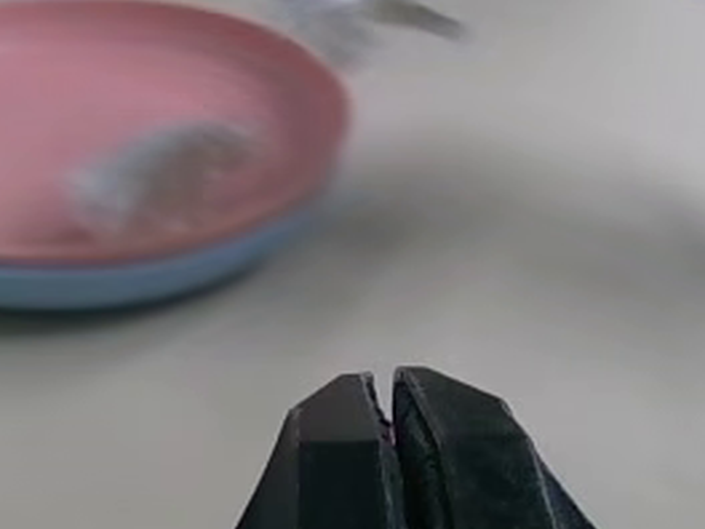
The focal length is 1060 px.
- Depth to pixel (174, 177), please. I need it in centimetres. Roughly is fine. Spell it out.
- thirty-four centimetres
- How far is pixel (580, 522) from where the picture was taken in centimetres? Roughly is fine. Spell it out.
- seven centimetres
- For this image, determine the depth of pixel (236, 343). I need it in centimetres. Roughly is fine. Spell it out.
- thirty centimetres
- What's the range from the camera to pixel (383, 444) in centimetres? Roughly is fine. Spell it out.
- eight centimetres
